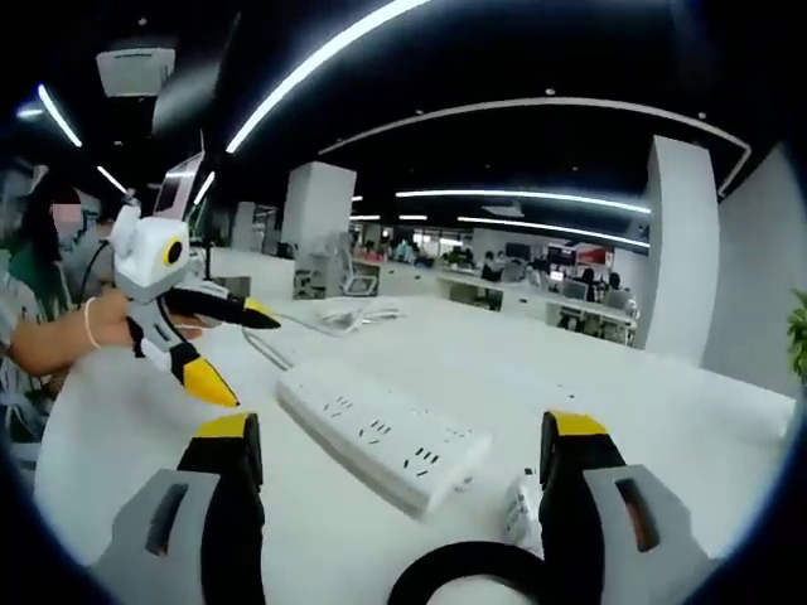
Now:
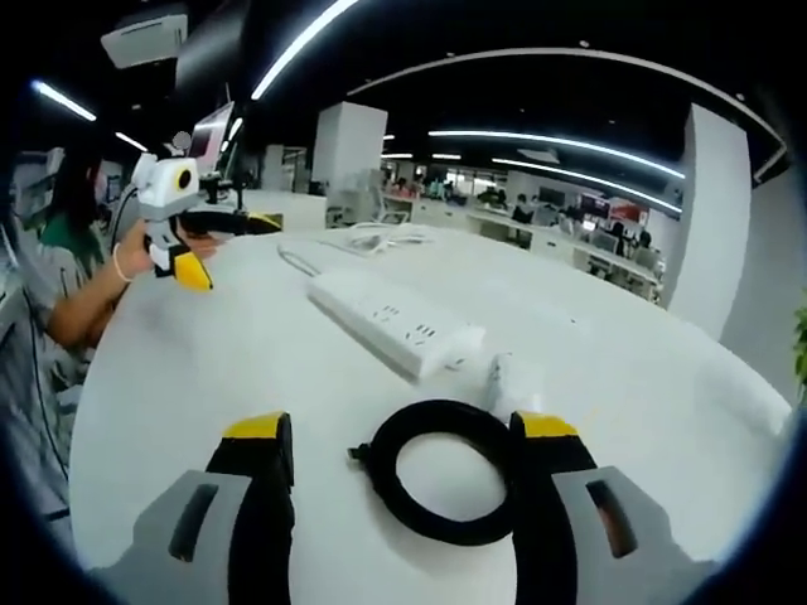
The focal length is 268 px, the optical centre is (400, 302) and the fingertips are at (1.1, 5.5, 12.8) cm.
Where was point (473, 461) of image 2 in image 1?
[506, 599]
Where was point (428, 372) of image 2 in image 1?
[436, 506]
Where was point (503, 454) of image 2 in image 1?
[539, 585]
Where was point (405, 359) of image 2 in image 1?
[407, 494]
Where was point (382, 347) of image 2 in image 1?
[374, 475]
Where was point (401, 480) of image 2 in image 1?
out of view
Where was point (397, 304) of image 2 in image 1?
[386, 417]
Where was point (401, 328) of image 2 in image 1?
[396, 453]
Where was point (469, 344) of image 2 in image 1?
[478, 462]
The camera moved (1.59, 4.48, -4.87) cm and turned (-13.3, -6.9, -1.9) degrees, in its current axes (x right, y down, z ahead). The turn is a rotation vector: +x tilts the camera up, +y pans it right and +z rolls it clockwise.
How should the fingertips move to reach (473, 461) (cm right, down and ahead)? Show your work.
In image 1: (506, 599)
Lens distortion: too large to triangulate
Depth ≈ 14.5 cm
Right of the camera ≈ 4.7 cm
Down from the camera ≈ 10.3 cm
From the fingertips = (right, down, depth) - fingertips = (4.7, 10.3, 14.5) - (1.1, 5.5, 12.8) = (3.6, 4.8, 1.7) cm
Between the fingers? no
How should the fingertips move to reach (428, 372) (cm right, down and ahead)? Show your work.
In image 1: (436, 506)
Lens distortion: too large to triangulate
Depth ≈ 21.7 cm
Right of the camera ≈ 2.3 cm
Down from the camera ≈ 5.9 cm
From the fingertips = (right, down, depth) - fingertips = (2.3, 5.9, 21.7) - (1.1, 5.5, 12.8) = (1.2, 0.4, 8.9) cm
Between the fingers? no
